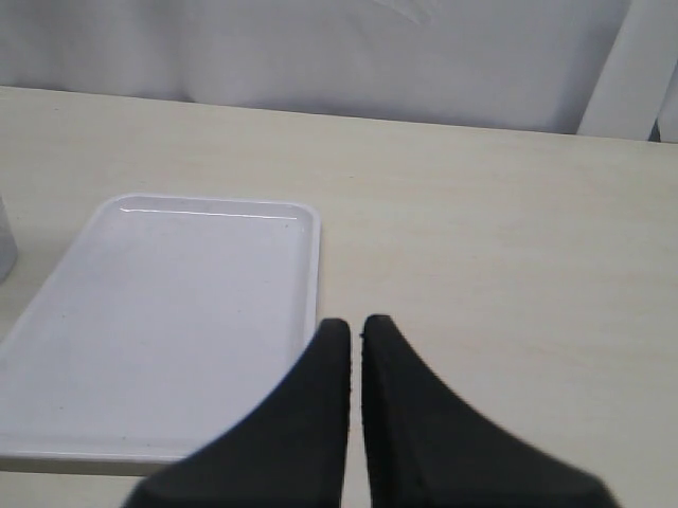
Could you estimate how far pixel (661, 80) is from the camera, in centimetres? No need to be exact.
around 65 centimetres
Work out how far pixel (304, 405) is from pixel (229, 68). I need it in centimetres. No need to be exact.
around 68 centimetres
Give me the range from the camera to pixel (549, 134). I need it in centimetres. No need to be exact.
around 70 centimetres
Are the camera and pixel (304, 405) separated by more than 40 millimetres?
yes
